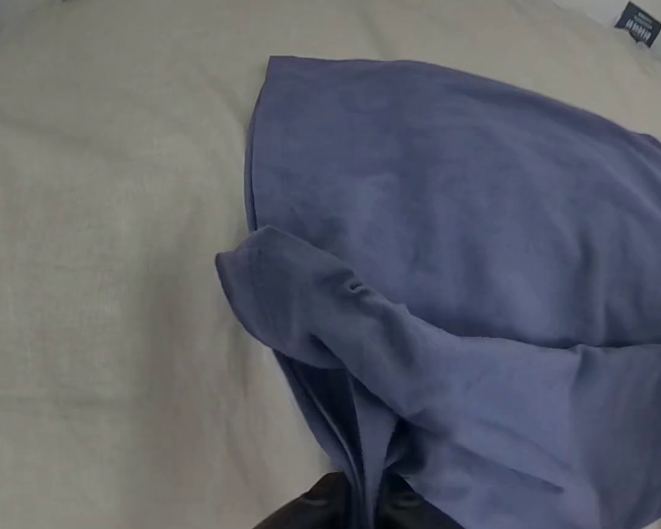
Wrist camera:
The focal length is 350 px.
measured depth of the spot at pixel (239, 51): 11 inches
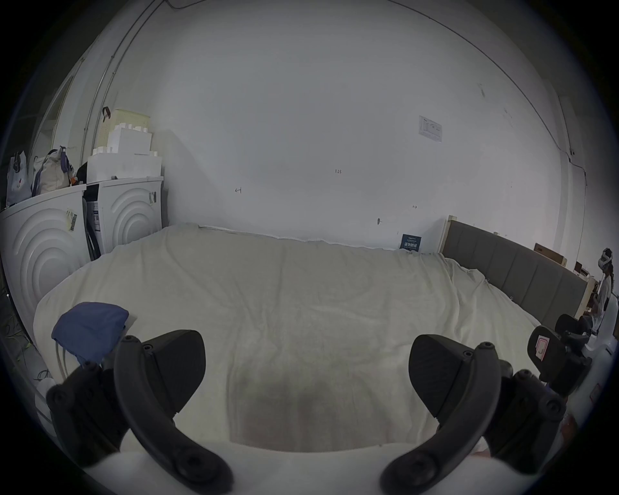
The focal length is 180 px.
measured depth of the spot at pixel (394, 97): 36 inches
